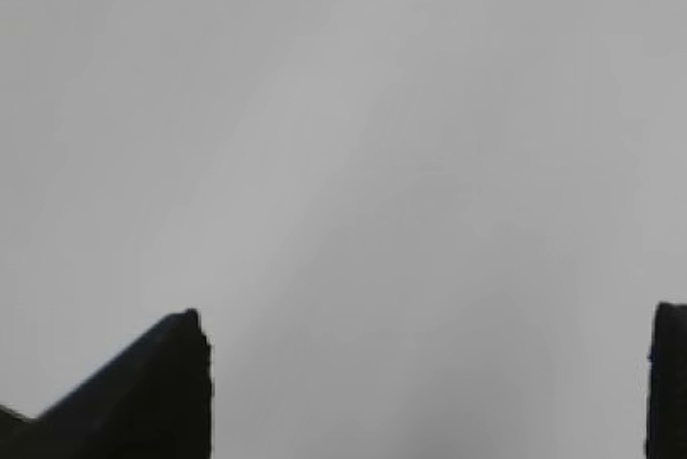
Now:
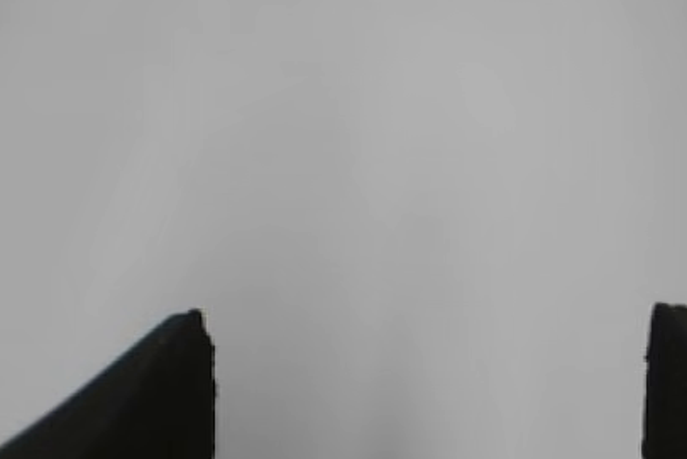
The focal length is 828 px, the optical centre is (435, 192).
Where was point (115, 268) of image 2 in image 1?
[315, 262]
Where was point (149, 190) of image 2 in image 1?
[362, 195]
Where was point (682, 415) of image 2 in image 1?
on the gripper
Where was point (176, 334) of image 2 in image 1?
on the gripper
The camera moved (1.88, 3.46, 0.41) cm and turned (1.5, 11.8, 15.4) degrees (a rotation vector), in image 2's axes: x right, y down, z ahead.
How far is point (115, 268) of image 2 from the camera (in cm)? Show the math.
Same point in image 1: (315, 262)
Lens distortion: small
Without the rotation = (315, 262) rotated by (-1.5, -11.8, -15.4) degrees = (162, 342)
Parallax in y = 342 - 268 = 74 px
Pixels from centre = 342 - 192 = 150 px
Depth = (focal length * move down - pixels from centre * move ahead) / parallax = (828 * 3.46 - 150 * 0.41) / 74 = (2864.88 - 61.5) / 74 = 2803.38 / 74 = 37.9 cm
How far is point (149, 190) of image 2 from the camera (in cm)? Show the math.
Same point in image 1: (362, 195)
Lens distortion: small
Without the rotation = (362, 195) rotated by (-1.5, -11.8, -15.4) degrees = (193, 261)
Parallax in y = 261 - 190 = 71 px
Pixels from centre = 261 - 192 = 69 px
Depth = (focal length * move down - pixels from centre * move ahead) / parallax = (828 * 3.46 - 69 * 0.41) / 71 = (2864.88 - 28.29) / 71 = 2836.59 / 71 = 40.0 cm
